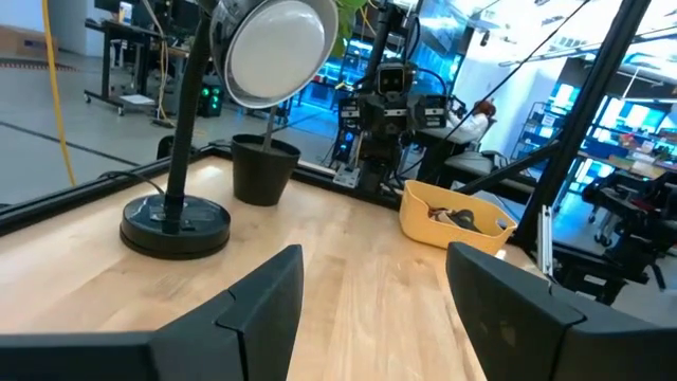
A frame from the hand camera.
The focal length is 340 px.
The distance between the lens and the lamp @ (269, 36) is 11.3 inches.
Relative to where the gripper currently aims, the lamp @ (269, 36) lies 2.8 inches to the left and 3.2 inches up.
